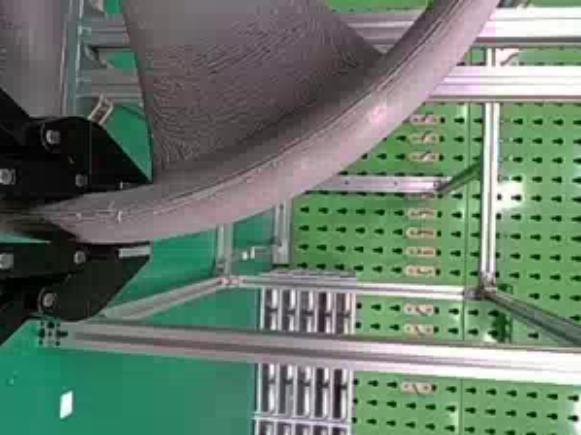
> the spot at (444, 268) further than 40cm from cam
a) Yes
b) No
a)
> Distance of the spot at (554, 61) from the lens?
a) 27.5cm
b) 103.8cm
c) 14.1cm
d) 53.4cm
b)
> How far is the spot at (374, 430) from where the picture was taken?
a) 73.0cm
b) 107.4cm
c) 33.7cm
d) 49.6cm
b)
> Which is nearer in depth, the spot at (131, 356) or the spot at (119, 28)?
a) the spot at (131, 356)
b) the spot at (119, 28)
b)
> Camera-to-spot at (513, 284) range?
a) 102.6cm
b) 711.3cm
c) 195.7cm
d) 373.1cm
a)
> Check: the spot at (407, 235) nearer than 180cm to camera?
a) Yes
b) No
a)
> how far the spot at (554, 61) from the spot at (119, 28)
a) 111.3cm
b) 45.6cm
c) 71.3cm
a)
